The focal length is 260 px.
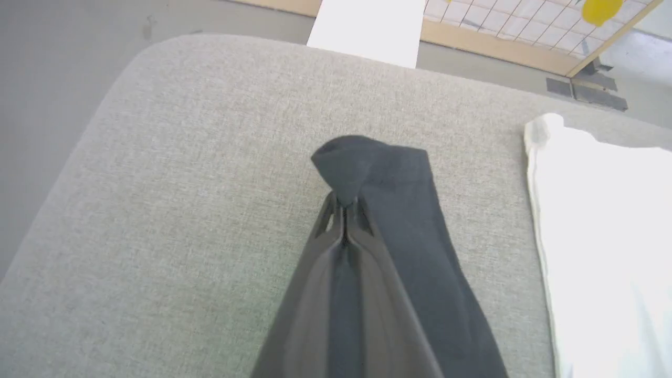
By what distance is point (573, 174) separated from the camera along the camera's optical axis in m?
0.192

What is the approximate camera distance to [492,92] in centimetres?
22.5

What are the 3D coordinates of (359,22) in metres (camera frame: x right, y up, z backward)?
(0.052, 0.320, -0.524)

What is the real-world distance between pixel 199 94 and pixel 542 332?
0.299m

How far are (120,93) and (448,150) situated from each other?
274mm

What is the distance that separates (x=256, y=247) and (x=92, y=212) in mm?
119

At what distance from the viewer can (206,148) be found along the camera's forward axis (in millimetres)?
193

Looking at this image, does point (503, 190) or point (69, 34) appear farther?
point (69, 34)

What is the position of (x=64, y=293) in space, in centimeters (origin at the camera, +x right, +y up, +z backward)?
(-17.1, -7.3, -15.5)

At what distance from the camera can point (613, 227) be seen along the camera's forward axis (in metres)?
0.179

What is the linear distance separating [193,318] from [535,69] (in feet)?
2.980

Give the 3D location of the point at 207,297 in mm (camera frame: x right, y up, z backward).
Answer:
(-77, -73, -157)

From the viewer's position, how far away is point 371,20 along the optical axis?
1.733 ft

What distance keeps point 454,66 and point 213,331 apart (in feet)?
2.487

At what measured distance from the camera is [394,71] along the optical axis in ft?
0.763

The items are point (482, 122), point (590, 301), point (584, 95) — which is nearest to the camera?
point (590, 301)

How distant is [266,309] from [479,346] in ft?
0.402

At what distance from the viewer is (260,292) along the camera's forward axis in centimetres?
15.9

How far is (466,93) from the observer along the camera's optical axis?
0.223 meters

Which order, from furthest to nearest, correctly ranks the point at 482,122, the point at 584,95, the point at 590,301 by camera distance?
the point at 584,95 > the point at 482,122 > the point at 590,301

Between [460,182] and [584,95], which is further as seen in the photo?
[584,95]

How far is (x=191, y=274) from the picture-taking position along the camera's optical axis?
16.1cm

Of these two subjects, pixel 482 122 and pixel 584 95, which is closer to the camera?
pixel 482 122
